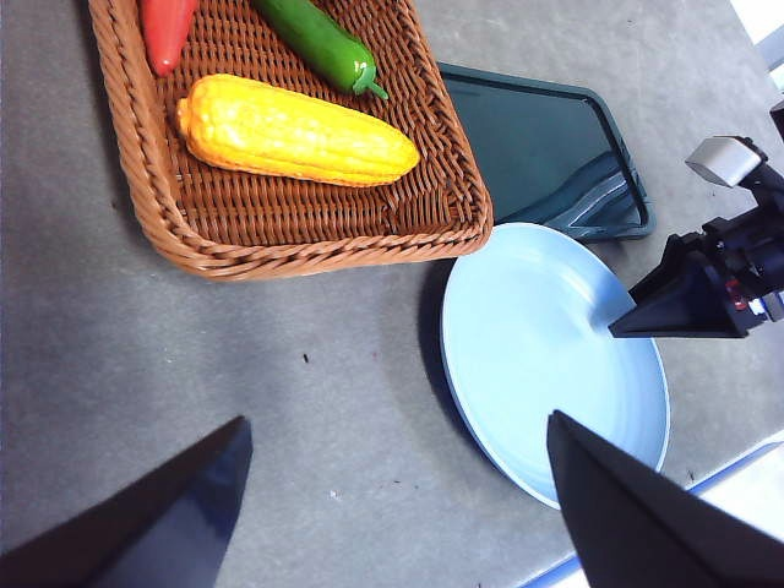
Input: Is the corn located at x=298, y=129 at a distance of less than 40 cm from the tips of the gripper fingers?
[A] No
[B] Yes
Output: [B] Yes
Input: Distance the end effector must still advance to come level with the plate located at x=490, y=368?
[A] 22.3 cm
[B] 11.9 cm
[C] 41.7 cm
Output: [A] 22.3 cm
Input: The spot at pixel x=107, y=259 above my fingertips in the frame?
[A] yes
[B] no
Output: [A] yes
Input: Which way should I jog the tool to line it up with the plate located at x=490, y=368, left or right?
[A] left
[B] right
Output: [B] right
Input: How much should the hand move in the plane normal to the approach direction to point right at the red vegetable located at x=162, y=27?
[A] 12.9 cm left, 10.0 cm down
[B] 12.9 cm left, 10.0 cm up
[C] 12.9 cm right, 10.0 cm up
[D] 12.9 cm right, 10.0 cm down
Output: [B] 12.9 cm left, 10.0 cm up
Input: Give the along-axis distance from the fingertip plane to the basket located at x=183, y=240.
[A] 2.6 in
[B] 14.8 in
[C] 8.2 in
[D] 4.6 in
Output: [D] 4.6 in
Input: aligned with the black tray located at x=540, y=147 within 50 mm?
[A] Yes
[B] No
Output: [B] No
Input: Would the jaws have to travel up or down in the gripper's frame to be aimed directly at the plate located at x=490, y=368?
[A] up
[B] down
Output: [B] down
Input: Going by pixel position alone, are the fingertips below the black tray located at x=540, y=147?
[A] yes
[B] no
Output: [A] yes
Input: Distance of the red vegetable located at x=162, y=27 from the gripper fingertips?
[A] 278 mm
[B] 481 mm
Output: [A] 278 mm
